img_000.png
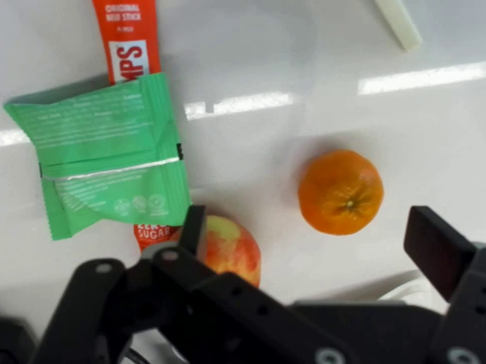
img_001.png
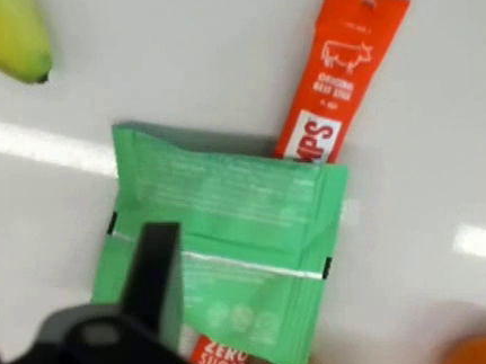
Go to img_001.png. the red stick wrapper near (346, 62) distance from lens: 34.1 cm
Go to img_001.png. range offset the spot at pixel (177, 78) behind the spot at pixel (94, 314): 23.0 cm
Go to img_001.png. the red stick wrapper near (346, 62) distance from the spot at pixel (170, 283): 22.3 cm
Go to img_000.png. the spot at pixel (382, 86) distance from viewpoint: 23.0 cm
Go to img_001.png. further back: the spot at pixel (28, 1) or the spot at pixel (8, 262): The spot at pixel (8, 262)
